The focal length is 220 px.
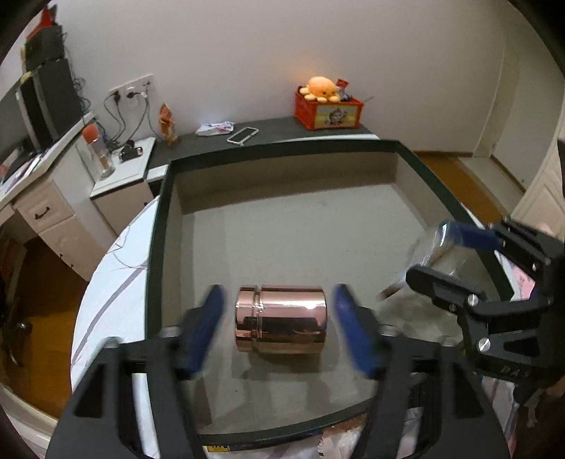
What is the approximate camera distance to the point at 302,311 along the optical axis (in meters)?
0.113

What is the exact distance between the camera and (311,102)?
35.91 inches

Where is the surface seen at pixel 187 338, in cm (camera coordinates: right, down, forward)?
(-3.5, 4.1, 7.2)

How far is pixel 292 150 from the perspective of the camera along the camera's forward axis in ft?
0.731

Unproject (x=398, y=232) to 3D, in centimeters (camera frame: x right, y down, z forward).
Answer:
(13.2, 0.1, 21.1)

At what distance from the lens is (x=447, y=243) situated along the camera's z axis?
0.127 m

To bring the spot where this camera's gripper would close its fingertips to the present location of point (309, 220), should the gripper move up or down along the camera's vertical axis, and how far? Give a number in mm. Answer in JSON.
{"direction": "up", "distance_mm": 47}

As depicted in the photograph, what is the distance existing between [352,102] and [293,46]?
1.444ft

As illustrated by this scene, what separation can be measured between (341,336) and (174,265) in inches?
5.71

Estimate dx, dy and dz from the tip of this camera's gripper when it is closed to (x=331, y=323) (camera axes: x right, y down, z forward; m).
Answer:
(0.042, 0.036, 0.024)

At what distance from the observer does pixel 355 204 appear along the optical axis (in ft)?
0.770

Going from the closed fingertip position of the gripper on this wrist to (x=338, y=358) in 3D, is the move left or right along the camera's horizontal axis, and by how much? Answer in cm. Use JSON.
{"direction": "right", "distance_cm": 4.5}

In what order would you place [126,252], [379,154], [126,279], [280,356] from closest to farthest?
[280,356], [126,279], [126,252], [379,154]

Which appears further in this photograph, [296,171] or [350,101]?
[350,101]

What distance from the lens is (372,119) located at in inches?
51.54

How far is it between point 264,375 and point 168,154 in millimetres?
1028

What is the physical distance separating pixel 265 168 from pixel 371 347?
0.666ft

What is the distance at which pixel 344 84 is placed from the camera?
1.023 meters

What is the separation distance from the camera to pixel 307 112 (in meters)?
0.988

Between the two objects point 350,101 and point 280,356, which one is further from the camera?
point 350,101

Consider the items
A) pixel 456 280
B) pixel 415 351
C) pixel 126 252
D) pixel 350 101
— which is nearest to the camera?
pixel 415 351

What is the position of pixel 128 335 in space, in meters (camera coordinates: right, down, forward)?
(-0.128, 0.089, 0.139)

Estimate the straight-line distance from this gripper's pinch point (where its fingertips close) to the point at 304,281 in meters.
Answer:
0.052

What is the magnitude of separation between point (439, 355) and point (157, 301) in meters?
0.152

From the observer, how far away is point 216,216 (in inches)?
8.67

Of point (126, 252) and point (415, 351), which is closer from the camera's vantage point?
point (415, 351)

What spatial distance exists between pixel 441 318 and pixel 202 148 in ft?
3.349
